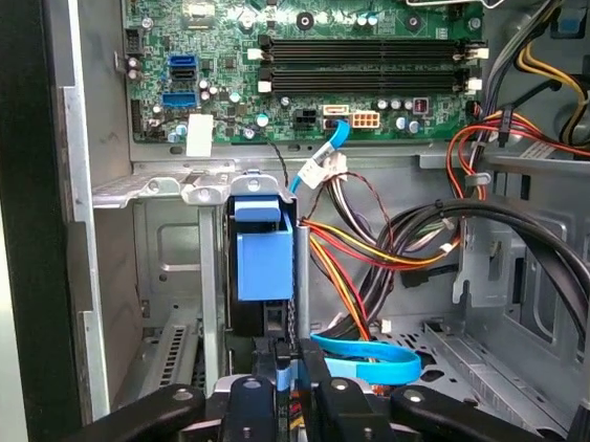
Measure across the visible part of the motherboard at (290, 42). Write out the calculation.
Actual size ≈ 23.7 cm
Opposite edges: (125, 42), (480, 42)
Size in the image = 480 − 125 = 355 px
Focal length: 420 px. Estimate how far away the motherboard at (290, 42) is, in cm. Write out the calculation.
Distance from the camera = focal length × actual size / size in the image = 420 × 23.7 / 355 = 28.0 cm
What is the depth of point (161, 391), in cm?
10.6
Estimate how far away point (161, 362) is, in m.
0.253
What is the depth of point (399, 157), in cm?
30.7
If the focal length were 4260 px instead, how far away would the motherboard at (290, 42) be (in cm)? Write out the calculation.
Distance from the camera = focal length × actual size / size in the image = 4260 × 23.7 / 355 = 284.4 cm
